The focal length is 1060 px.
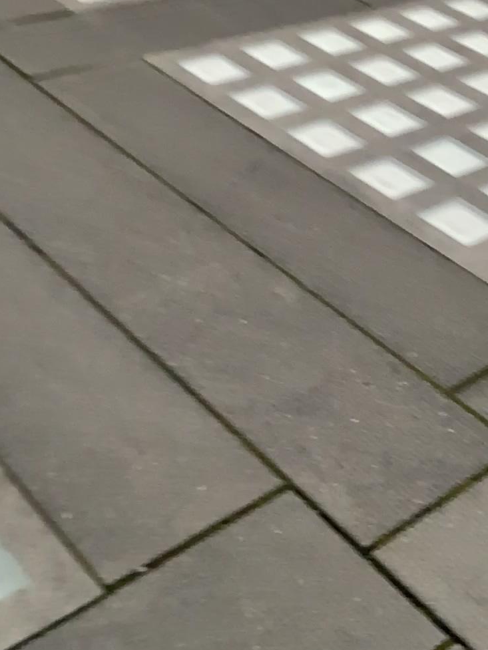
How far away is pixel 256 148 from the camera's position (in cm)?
306

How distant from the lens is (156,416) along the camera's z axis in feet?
6.98

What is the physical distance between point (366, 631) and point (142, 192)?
4.61 ft

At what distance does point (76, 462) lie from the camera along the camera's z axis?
201 cm

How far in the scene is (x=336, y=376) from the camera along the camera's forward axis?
2274mm

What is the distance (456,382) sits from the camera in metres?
2.30

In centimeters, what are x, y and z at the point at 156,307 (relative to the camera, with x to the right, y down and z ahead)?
(-19, -4, 241)

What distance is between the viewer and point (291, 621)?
5.83 ft

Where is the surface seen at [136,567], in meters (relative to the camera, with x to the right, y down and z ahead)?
(-0.18, 0.39, 1.83)

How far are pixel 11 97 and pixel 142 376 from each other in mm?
1314

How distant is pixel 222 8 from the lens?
389 centimetres

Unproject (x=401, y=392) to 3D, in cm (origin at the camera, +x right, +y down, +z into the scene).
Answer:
(33, 14, 225)

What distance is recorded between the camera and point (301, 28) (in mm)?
3819

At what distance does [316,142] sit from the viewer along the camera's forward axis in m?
3.13
